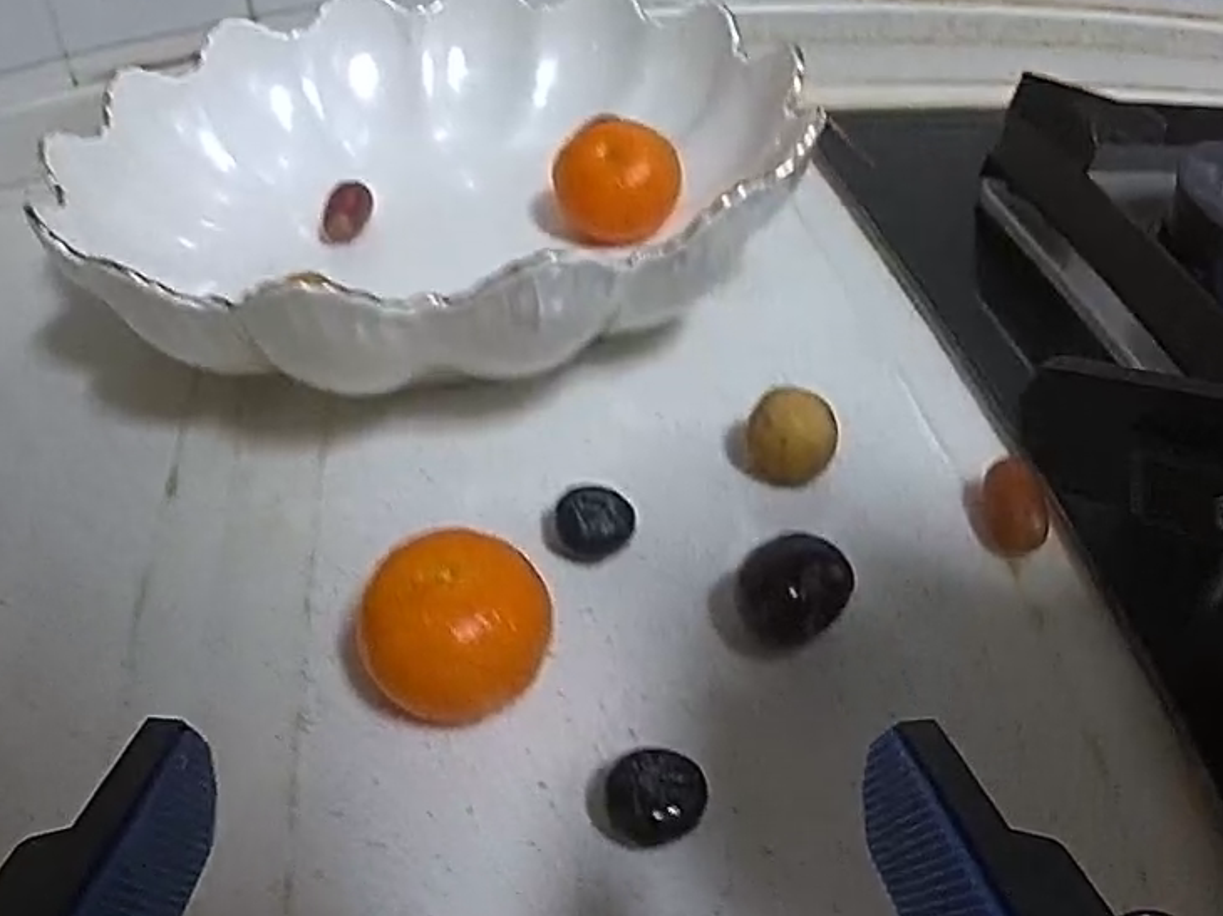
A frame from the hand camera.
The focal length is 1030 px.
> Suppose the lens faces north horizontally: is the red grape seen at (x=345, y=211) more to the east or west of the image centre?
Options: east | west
west
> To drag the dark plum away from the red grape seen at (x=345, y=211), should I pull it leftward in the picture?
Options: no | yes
no
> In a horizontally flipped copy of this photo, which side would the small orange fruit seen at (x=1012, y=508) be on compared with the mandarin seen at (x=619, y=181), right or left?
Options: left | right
left
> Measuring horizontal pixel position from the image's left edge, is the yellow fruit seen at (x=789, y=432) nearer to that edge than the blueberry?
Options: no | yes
no
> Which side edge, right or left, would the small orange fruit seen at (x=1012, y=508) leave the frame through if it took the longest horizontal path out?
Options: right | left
left
